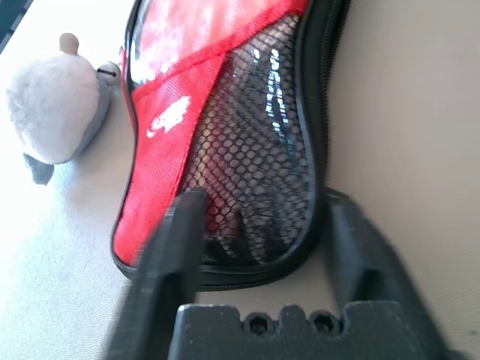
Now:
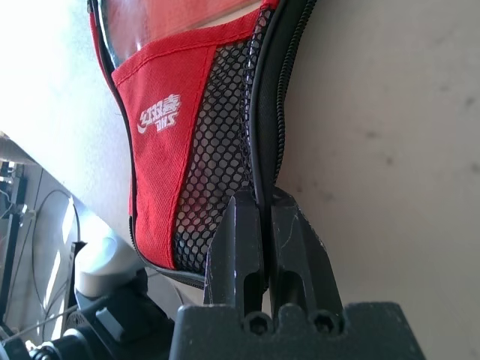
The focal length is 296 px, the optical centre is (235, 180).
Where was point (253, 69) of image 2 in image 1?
moved
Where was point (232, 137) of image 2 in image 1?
moved
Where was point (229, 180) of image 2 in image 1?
moved
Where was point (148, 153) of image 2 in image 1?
moved
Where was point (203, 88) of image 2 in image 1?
moved
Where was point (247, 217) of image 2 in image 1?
on the gripper
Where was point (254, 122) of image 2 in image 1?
moved
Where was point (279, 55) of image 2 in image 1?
moved
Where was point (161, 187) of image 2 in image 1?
moved
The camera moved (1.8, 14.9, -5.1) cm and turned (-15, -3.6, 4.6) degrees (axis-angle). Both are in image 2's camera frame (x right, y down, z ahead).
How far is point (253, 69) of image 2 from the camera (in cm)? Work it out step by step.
Same point in image 1: it moved, so can't triangulate
Depth ≈ 11.9 cm
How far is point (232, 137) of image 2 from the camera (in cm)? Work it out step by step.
Same point in image 1: it moved, so can't triangulate
Depth ≈ 12.9 cm
